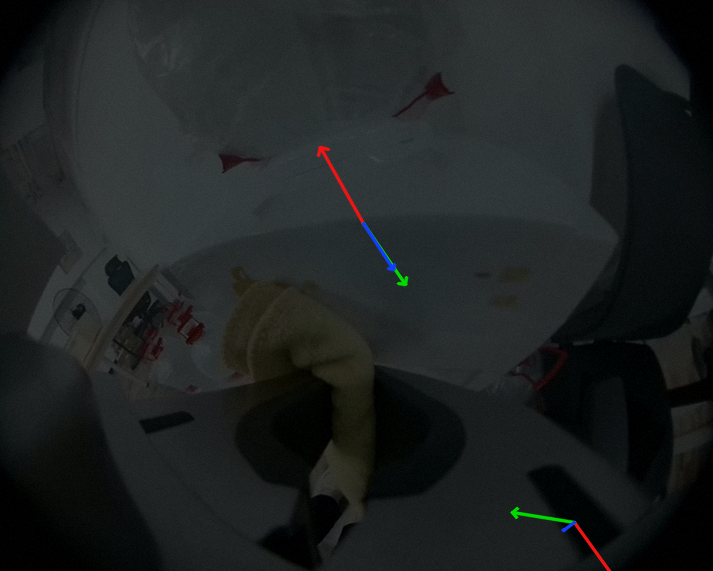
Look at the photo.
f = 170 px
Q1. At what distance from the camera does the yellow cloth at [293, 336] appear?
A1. 3.3 inches

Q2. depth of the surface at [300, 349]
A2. 3.4 inches

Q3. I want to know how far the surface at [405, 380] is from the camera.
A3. 3.2 inches

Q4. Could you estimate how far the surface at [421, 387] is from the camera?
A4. 2.9 inches

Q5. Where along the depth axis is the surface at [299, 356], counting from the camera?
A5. 3.4 inches

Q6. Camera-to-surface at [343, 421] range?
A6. 3.3 inches

